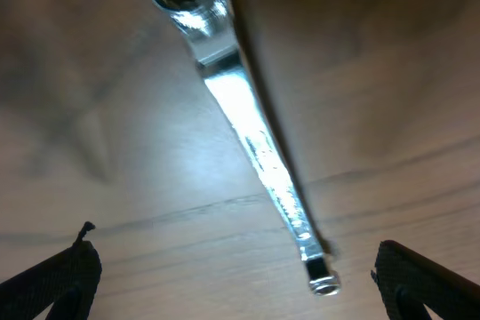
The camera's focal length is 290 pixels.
the silver wrench located at 203,17 vertical alignment error from the gripper axis, hand camera = up 73 mm
the silver wrench located at 203,17 left-right offset from the gripper axis = left 7 mm
the silver wrench located at 203,17 z distance from camera = 66 mm
